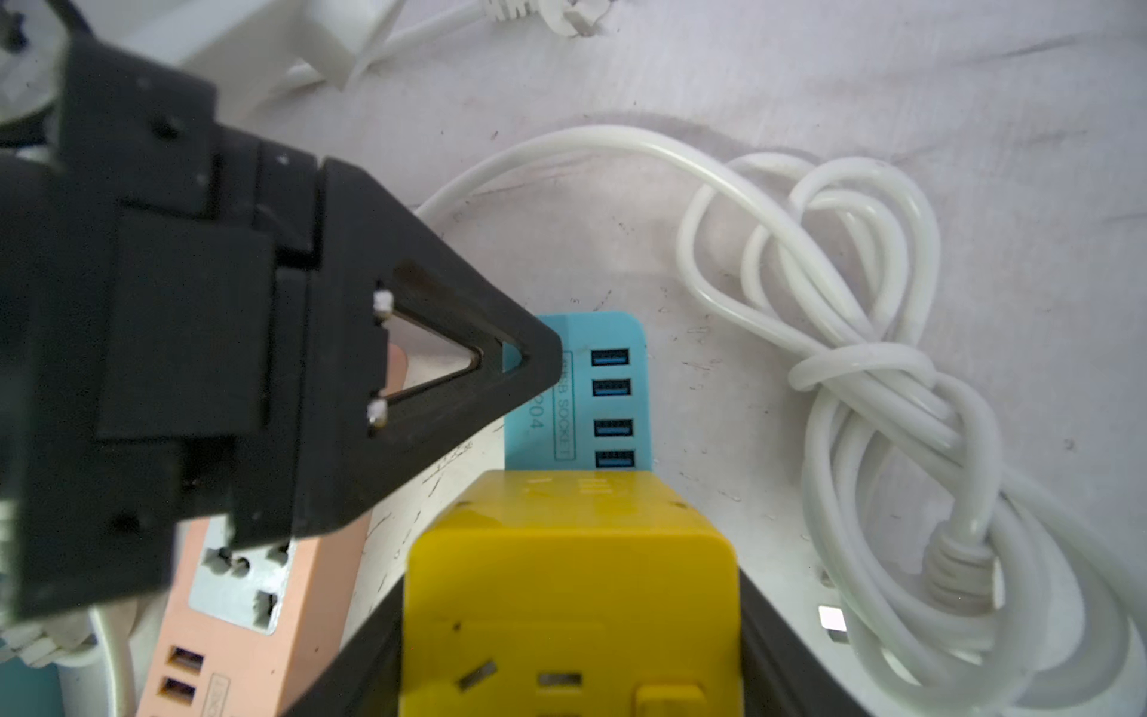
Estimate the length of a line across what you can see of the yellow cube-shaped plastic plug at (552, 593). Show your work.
Actual size ≈ 5.9 cm
Opposite edges: (404, 593), (738, 593)
Size in pixels = 738 − 404 = 334 px
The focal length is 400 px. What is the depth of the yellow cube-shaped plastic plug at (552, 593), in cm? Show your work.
Distance = focal length × actual size ÷ size in pixels = 400 × 5.9 ÷ 334 = 7.1 cm
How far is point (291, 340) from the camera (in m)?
0.074
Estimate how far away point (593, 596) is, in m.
0.070
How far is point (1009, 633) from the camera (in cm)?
9.6
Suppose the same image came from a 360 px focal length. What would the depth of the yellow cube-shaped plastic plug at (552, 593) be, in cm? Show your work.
Distance = focal length × actual size ÷ size in pixels = 360 × 5.9 ÷ 334 = 6.4 cm
